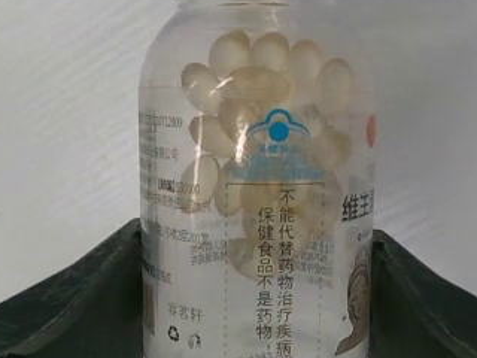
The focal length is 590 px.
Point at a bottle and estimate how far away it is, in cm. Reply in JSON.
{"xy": [257, 99], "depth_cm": 10.4}
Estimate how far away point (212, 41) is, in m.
0.108
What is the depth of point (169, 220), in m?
0.111
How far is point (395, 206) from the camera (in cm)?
24.2
